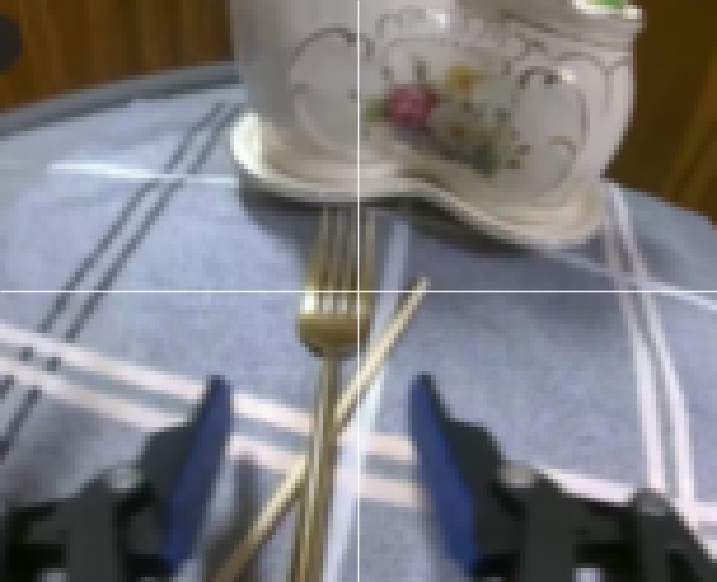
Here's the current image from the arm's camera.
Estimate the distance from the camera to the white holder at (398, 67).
0.152 meters.
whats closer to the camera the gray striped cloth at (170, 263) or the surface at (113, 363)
The surface at (113, 363).
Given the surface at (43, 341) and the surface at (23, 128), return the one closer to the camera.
The surface at (43, 341).
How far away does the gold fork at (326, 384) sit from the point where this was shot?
0.154 meters.
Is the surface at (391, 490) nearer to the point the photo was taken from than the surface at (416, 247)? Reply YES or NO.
YES.
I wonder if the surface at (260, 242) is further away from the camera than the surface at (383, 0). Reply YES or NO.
YES.
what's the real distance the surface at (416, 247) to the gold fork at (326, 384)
0.082 meters.
